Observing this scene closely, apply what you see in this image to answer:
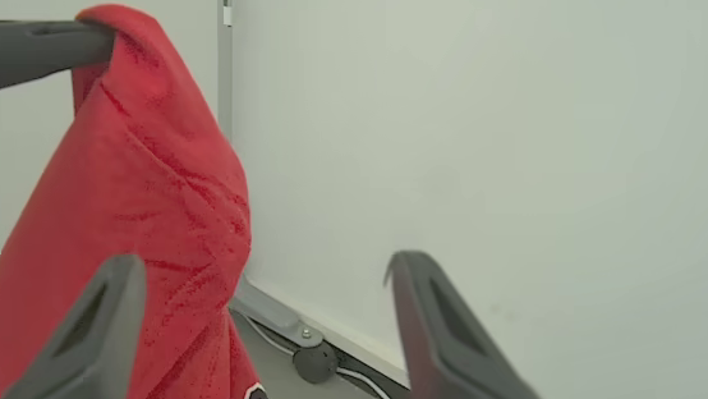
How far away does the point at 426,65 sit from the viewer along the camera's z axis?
2.327ft

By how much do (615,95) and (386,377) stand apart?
46.8 centimetres

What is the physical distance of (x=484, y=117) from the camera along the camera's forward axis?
2.242 ft

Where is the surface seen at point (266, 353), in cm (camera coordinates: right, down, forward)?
(-13.3, 23.4, 94.8)

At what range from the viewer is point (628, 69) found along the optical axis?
23.18 inches

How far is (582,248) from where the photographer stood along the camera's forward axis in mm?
659

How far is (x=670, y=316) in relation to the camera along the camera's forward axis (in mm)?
623

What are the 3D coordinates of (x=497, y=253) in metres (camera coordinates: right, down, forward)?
(0.152, 0.059, 0.716)

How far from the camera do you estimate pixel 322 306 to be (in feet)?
3.026

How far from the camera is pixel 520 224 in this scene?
692 mm

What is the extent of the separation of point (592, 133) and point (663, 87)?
0.070 m

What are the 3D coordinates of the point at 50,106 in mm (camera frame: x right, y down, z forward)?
(-347, -108, 683)

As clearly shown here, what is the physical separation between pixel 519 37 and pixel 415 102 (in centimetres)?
13.4

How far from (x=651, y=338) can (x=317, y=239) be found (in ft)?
1.364

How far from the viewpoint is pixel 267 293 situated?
0.990 m

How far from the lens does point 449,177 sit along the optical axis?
2.399 feet

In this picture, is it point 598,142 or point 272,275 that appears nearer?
point 598,142

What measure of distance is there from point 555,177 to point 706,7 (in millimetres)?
188

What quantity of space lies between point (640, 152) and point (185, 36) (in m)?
0.545

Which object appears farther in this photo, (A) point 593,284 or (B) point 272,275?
(B) point 272,275
